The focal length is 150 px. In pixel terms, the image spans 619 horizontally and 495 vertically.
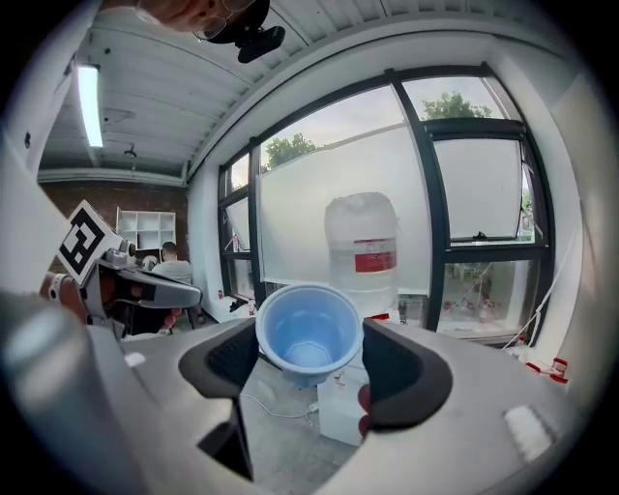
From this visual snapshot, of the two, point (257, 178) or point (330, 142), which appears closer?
point (330, 142)

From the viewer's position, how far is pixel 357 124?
3.150 ft

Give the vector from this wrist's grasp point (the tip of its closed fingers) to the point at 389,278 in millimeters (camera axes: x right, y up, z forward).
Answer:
(257, -46, 314)

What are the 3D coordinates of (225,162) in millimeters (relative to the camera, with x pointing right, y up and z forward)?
(-1394, 1414, 2046)

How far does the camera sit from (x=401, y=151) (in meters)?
0.81

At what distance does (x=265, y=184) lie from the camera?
61.55 inches

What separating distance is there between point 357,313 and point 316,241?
45.79 inches

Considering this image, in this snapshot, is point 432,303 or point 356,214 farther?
point 432,303

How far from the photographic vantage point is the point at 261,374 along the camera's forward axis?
3.480ft

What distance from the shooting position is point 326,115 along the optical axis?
1097mm

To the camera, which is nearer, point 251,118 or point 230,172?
point 251,118

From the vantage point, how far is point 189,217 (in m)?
2.41

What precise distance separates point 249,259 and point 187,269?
0.88m

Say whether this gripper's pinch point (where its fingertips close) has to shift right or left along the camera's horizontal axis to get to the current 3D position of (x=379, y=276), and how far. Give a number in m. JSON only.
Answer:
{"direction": "right", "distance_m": 0.218}

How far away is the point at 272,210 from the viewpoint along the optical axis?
1.52 m

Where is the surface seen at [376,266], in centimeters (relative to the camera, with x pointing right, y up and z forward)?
(20.0, -5.6, 41.2)

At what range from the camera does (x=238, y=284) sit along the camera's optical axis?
2.12m

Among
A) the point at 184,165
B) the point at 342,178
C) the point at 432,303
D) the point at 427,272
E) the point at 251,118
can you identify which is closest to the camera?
the point at 432,303

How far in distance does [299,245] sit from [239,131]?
1.58m

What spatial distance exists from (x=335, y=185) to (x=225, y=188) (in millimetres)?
1931

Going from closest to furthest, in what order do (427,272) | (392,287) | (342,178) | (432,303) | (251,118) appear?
(392,287) < (432,303) < (427,272) < (342,178) < (251,118)

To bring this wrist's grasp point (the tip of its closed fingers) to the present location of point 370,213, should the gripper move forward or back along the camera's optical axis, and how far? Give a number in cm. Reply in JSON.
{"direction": "forward", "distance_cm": 31.1}

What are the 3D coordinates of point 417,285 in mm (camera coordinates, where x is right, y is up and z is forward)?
(725, -257, 839)

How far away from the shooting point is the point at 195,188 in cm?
215.3

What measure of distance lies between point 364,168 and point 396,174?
0.24 meters

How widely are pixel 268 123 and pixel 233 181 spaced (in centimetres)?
104.7

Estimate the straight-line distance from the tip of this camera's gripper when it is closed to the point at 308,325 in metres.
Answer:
0.01
